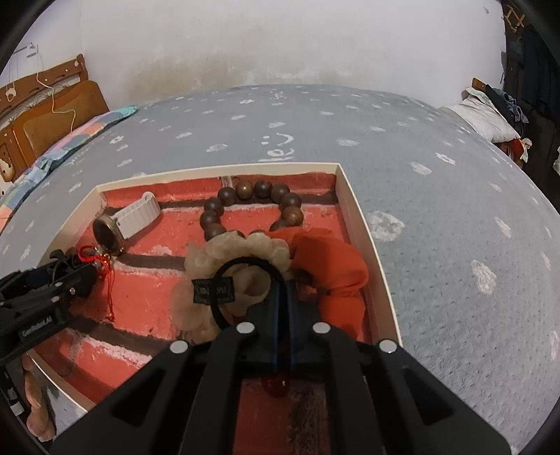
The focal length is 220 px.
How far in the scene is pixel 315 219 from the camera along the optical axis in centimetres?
19.6

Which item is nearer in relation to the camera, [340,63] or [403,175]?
[403,175]

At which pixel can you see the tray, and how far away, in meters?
[354,217], 0.165 meters

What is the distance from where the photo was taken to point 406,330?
115 millimetres

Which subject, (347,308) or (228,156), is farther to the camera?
(228,156)

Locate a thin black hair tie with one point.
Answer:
(245, 266)

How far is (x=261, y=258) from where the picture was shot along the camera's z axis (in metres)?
0.115

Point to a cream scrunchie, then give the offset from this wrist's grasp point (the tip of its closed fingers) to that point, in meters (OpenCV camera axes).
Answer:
[224,259], offset (-0.031, -0.021, -0.016)

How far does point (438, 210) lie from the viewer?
0.203 meters

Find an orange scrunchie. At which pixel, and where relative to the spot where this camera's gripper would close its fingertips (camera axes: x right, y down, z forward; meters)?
(336, 270), offset (0.028, -0.015, -0.019)

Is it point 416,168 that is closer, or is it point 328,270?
point 328,270

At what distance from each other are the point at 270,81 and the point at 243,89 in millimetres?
196

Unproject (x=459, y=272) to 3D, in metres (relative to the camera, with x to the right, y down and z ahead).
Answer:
(0.161, 0.038, 0.142)

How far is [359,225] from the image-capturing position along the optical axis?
0.501 feet

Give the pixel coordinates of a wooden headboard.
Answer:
(46, 105)

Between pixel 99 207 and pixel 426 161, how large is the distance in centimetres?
52.6

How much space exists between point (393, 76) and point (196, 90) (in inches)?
45.35

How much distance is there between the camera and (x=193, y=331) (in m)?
0.111

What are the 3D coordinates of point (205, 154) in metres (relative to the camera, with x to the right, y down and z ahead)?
(-0.125, -0.126, 0.330)

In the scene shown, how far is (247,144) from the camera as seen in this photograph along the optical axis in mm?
349

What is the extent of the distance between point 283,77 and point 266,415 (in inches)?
50.44

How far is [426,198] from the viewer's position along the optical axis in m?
0.220
